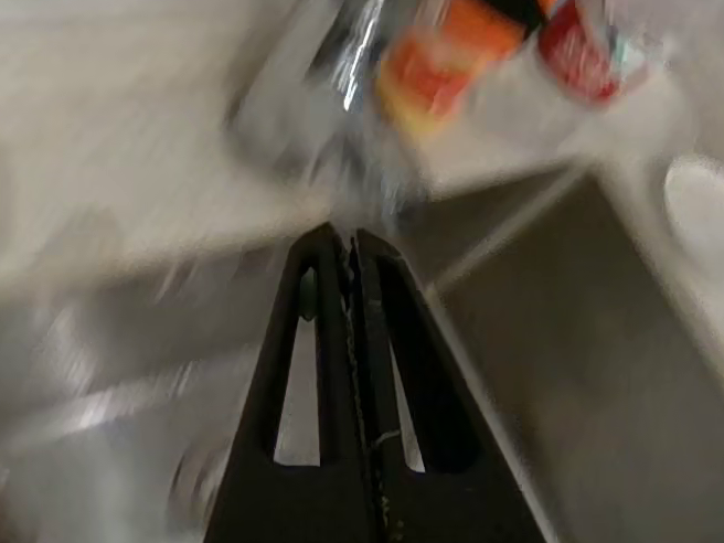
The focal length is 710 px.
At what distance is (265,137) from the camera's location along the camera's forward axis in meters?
0.366

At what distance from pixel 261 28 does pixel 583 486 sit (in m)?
0.421

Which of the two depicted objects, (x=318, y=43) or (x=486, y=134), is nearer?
(x=318, y=43)

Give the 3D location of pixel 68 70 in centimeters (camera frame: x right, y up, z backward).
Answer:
(-13.9, 9.6, -32.3)

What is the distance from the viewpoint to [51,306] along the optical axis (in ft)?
0.931

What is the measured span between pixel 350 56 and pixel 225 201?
95 mm

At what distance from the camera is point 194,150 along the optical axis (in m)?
0.358

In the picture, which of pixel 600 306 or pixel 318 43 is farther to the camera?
pixel 600 306

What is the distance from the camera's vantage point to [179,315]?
1.035 feet

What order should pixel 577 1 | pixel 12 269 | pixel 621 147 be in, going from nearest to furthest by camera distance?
pixel 12 269 → pixel 577 1 → pixel 621 147

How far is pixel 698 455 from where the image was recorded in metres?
0.533

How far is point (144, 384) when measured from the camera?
11.82 inches

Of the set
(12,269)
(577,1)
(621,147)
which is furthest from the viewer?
(621,147)

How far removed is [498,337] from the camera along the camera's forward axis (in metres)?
0.573

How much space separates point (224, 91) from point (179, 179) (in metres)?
0.063

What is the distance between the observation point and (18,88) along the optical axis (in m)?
0.310

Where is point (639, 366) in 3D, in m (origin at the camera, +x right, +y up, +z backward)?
(0.202, -0.071, -0.546)

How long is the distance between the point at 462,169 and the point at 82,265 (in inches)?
9.55

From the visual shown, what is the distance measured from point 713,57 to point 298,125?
38.3 cm

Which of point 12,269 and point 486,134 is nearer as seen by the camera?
point 12,269

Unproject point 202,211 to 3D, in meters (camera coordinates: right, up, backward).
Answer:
(-0.079, 0.030, -0.344)

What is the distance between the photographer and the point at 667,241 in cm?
52.2

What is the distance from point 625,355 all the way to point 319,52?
13.92 inches
